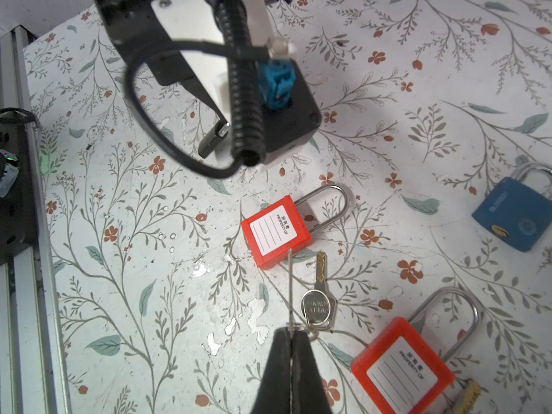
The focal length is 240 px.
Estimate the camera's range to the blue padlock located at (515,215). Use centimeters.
Roughly 16 cm.

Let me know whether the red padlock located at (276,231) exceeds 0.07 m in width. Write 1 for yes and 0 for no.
0

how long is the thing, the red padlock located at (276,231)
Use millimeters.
Roughly 90 mm.

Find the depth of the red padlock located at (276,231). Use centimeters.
Roughly 18 cm.

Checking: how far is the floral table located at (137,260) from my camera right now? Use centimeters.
Roughly 22 cm.

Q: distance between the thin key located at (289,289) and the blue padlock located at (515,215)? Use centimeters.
Roughly 16 cm.

